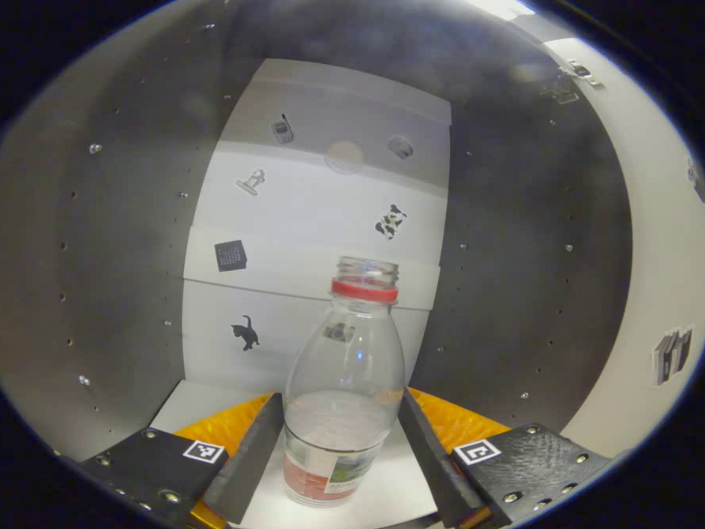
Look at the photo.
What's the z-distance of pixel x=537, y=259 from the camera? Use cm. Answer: Approximately 20.3 cm.
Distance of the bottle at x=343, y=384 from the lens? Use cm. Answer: The camera is 9.8 cm from the bottle at x=343, y=384.
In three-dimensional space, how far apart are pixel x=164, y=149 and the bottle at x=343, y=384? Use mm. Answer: I get 249 mm.
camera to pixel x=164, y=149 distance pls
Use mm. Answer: Somewhere near 156 mm.
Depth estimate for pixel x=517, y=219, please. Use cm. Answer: I'd estimate 23.5 cm.
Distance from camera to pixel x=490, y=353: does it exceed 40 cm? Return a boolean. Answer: False
